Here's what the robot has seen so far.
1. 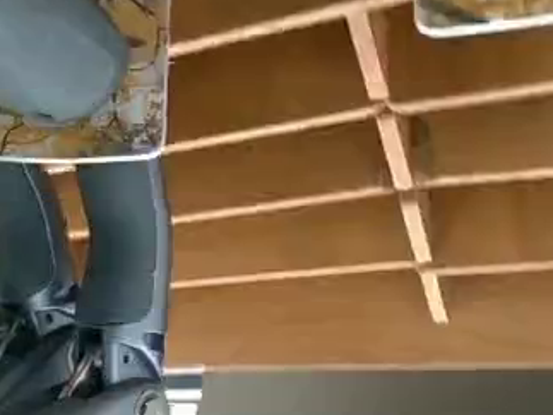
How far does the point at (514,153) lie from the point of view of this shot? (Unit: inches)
6.8
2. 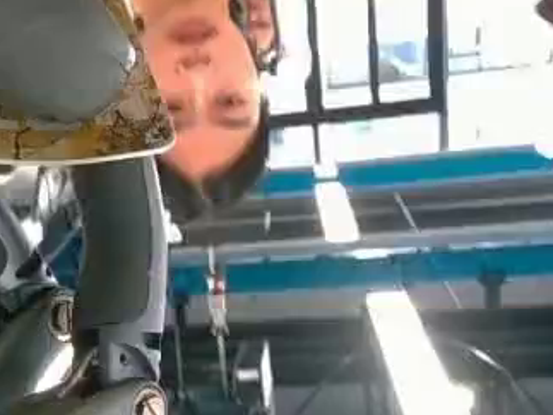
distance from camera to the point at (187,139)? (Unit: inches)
31.9
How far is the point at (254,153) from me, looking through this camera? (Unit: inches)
33.3
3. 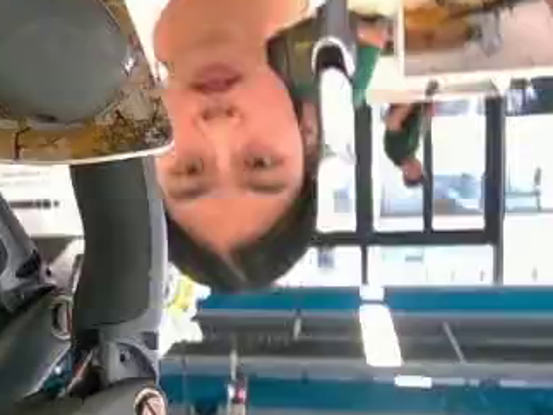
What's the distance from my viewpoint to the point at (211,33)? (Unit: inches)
29.3
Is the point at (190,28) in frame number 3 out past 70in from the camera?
No
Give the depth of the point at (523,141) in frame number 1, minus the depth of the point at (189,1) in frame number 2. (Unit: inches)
-25.1
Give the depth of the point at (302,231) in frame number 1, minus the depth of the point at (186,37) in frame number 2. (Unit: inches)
-22.8
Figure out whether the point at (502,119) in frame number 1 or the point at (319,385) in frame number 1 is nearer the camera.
point at (502,119) in frame number 1
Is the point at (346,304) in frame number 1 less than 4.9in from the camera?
No
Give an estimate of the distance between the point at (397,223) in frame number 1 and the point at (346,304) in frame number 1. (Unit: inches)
1.4
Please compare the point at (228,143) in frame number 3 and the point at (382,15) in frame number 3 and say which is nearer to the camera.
point at (228,143) in frame number 3
